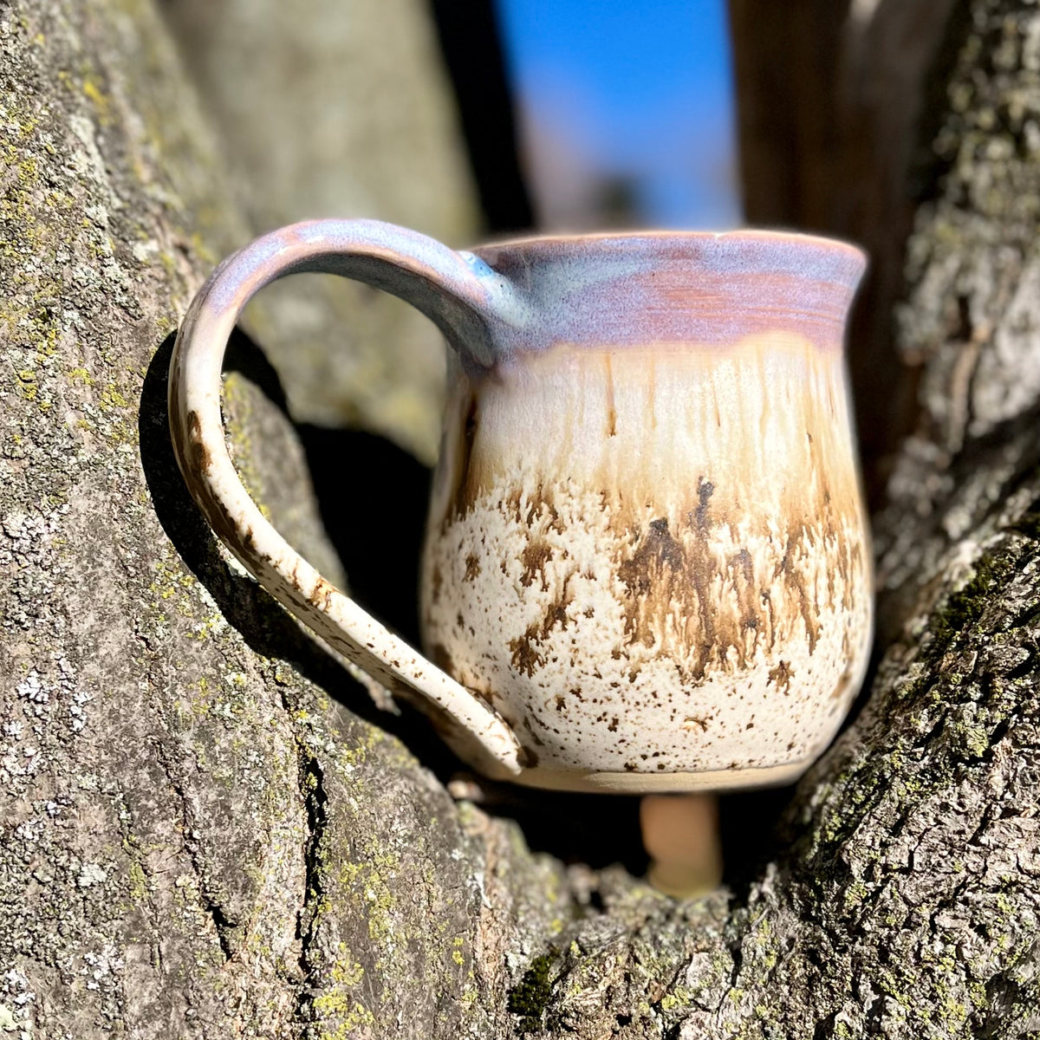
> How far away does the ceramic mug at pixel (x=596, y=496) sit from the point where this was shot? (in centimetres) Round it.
29 cm from the camera.
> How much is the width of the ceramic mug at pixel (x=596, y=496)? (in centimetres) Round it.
The ceramic mug at pixel (x=596, y=496): about 15 cm.
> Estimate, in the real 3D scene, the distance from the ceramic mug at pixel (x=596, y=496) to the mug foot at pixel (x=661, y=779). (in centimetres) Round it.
~6 cm
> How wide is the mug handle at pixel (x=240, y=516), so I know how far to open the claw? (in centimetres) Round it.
My estimate is 6 cm.
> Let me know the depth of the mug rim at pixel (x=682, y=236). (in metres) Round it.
The camera is 0.29 m from the mug rim at pixel (x=682, y=236).
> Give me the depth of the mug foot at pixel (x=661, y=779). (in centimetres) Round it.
31 cm.
